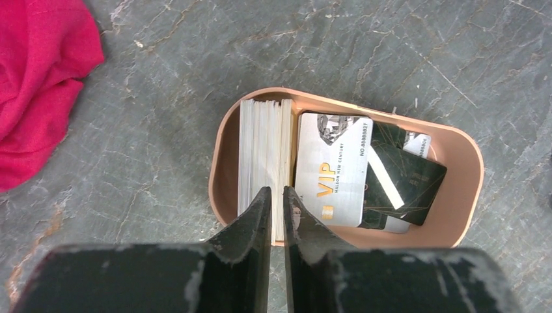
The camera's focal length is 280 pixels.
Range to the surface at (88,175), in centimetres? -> Roughly 20.5 centimetres
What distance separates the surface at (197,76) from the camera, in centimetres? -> Roughly 20.5 centimetres
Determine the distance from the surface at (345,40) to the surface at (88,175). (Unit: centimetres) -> Roughly 21.7 centimetres
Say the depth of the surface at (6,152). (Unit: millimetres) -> Roughly 183 millimetres
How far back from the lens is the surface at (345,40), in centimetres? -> Roughly 21.5 centimetres
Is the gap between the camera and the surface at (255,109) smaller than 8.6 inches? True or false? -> True
